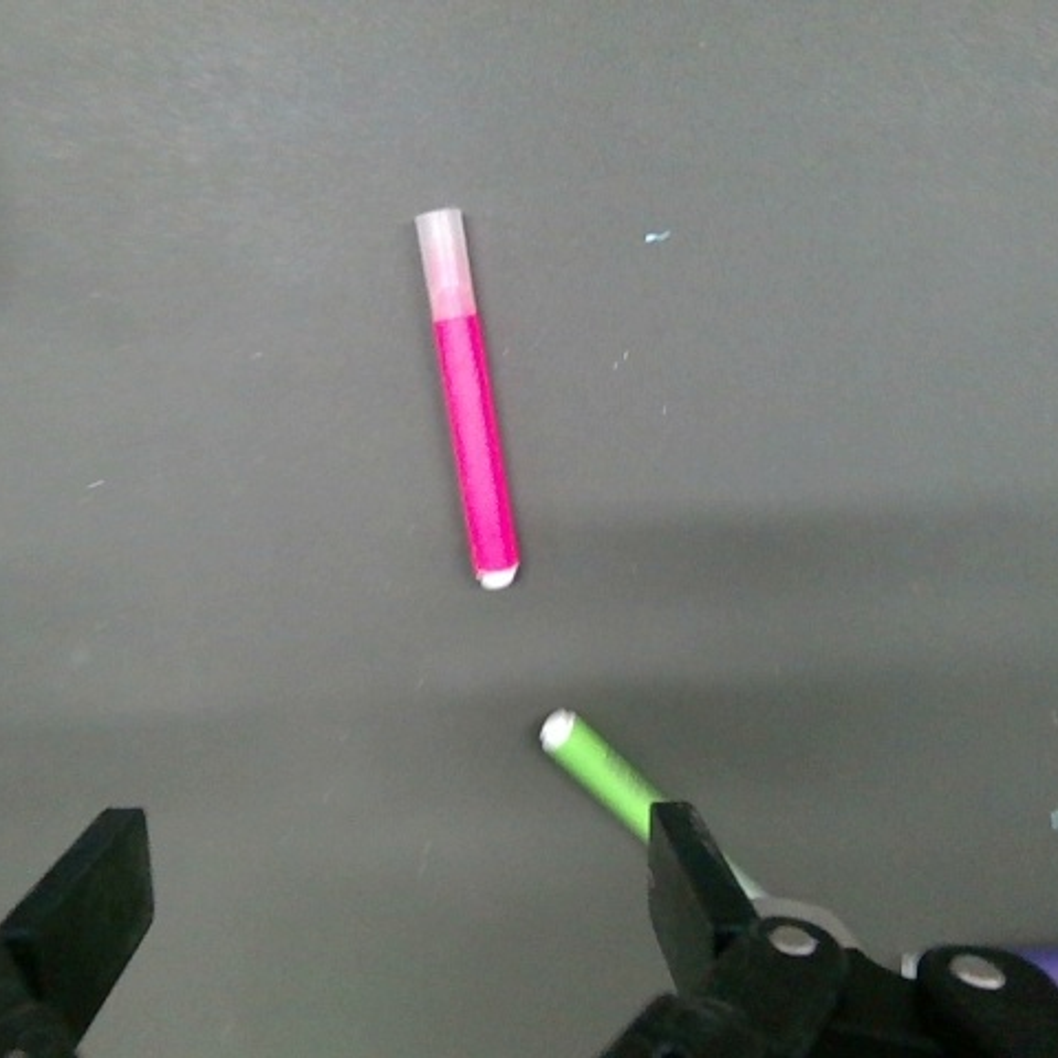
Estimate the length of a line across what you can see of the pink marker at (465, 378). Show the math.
Actual size ≈ 13.5 cm
Edges: (438, 210), (500, 586)
Apparent size = √((500 − 438)² + (586 − 210)²) = 381 px
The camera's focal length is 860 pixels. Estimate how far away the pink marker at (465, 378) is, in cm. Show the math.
Depth = focal length × actual size / apparent size = 860 × 13.5 / 381 = 30.5 cm
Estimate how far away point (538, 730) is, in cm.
34.1
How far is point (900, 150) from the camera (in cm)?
28.6
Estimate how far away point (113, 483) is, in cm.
32.0
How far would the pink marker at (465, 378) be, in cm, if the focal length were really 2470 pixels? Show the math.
Depth = focal length × actual size / apparent size = 2470 × 13.5 / 381 = 87.5 cm
